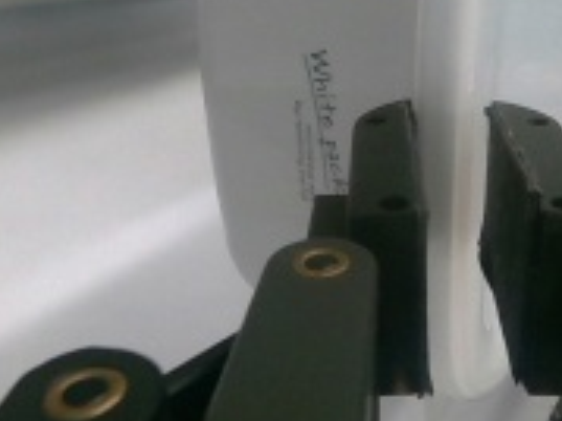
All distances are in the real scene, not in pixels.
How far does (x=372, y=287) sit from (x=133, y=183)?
232mm

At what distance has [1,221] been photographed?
255mm

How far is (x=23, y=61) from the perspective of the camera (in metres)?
0.29

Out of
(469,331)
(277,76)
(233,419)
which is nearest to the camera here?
(233,419)

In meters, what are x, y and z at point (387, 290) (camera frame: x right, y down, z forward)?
(0.013, 0.010, 0.084)

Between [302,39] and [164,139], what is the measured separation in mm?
176

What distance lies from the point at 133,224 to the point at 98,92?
6.1cm

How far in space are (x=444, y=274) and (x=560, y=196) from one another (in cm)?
3.9

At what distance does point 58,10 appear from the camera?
1.009 feet

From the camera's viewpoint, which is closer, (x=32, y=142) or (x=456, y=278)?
(x=456, y=278)

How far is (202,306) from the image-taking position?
0.939ft

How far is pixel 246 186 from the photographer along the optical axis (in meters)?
0.17

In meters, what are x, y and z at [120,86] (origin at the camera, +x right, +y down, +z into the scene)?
(-0.067, -0.054, 0.310)

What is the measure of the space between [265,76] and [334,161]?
0.083 ft

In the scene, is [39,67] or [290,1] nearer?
[290,1]

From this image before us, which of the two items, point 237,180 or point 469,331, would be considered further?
point 237,180

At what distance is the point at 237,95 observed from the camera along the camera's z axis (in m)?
0.17

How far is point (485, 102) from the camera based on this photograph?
11.2cm

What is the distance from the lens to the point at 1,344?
23.8 cm

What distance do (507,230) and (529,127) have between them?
0.02 m

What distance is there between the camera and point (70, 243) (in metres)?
0.27

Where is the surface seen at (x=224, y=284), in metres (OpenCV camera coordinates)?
(-0.022, 0.031, 0.297)

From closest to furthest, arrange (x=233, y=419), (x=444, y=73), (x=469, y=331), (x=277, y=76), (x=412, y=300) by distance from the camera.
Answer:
(x=233, y=419)
(x=412, y=300)
(x=444, y=73)
(x=469, y=331)
(x=277, y=76)
